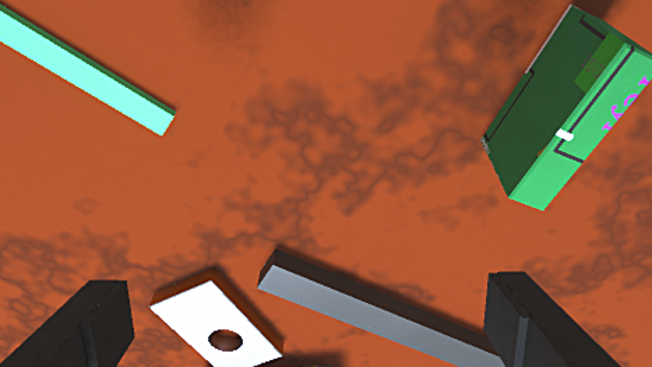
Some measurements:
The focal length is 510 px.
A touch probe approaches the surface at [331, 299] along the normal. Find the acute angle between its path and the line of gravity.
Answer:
0°.
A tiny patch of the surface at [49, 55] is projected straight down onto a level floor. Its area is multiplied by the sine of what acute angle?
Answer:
90°.
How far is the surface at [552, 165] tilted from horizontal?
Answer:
0°.
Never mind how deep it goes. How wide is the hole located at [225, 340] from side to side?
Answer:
2 cm.
